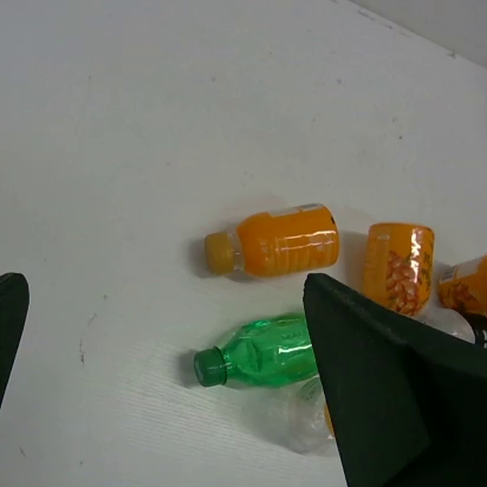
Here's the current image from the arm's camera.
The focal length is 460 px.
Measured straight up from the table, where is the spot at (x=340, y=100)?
Its height is 0.000 meters.
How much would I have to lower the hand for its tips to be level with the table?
The drop is 0.264 meters.
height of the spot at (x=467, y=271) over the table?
Its height is 0.040 meters.
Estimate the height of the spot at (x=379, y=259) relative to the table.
It's 0.044 meters up.
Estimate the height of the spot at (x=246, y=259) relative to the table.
It's 0.043 meters up.
